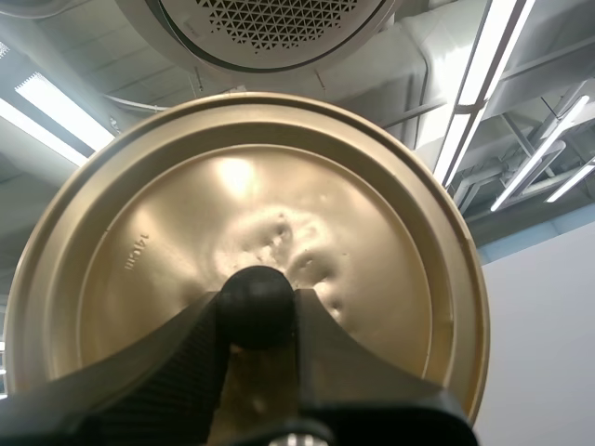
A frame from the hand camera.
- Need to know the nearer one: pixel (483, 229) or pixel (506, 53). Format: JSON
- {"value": "pixel (506, 53)"}
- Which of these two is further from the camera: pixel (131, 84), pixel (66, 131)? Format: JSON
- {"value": "pixel (131, 84)"}
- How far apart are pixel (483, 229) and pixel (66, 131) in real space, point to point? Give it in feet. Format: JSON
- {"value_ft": 17.0}
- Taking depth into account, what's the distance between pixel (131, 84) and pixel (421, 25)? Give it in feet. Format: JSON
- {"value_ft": 5.6}
